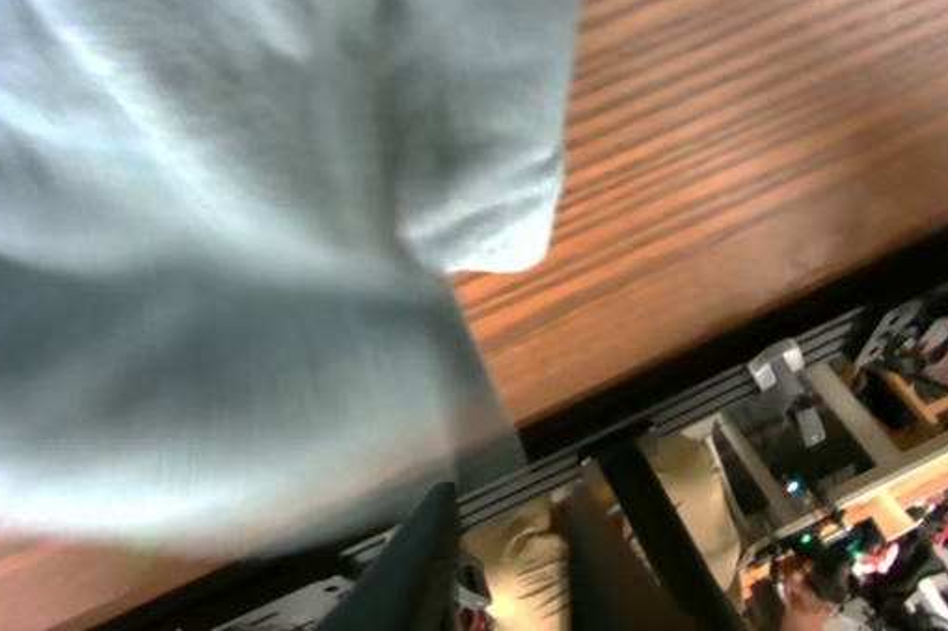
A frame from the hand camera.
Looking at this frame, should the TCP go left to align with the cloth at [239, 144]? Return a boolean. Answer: true
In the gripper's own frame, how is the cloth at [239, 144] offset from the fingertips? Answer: left 5.8 cm; up 4.5 cm; forward 5.8 cm
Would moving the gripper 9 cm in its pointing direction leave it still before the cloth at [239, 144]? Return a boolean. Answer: false
